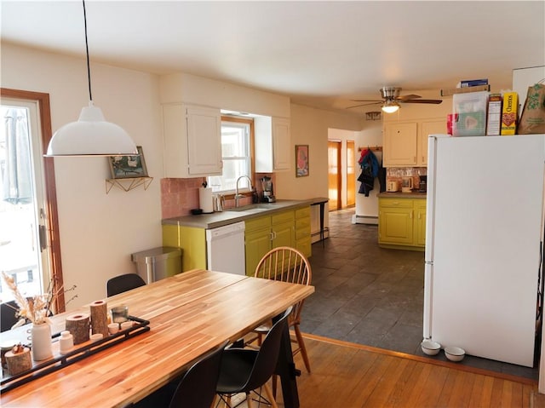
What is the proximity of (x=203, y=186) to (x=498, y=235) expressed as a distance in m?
3.13

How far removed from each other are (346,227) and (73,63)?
643 centimetres

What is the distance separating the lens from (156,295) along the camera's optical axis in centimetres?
248

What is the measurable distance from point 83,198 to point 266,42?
6.66ft

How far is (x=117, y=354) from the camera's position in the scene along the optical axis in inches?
68.1

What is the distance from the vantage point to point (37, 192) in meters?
3.25

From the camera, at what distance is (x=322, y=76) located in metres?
4.43

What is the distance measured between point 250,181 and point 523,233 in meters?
3.63

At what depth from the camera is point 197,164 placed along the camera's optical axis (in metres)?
4.39

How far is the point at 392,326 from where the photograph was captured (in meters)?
3.68

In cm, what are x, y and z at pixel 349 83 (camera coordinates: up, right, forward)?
(143, 91, 486)

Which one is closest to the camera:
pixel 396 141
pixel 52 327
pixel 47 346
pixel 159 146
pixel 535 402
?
pixel 47 346

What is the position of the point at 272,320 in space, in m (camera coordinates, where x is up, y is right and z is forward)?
(-0.75, 0.00, 2.64)

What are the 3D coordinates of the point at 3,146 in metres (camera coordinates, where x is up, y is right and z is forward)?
(0.42, -1.98, 3.04)

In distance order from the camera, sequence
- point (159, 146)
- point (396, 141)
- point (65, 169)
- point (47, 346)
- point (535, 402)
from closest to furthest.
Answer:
1. point (47, 346)
2. point (535, 402)
3. point (65, 169)
4. point (159, 146)
5. point (396, 141)

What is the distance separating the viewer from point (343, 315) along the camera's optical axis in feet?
13.0

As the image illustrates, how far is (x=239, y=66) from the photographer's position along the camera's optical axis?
3910 millimetres

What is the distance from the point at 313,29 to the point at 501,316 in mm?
2424

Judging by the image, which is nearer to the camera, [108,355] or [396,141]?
[108,355]

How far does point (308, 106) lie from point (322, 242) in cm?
238

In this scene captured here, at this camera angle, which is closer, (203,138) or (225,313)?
(225,313)

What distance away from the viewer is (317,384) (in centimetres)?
275

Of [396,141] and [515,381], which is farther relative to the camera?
[396,141]
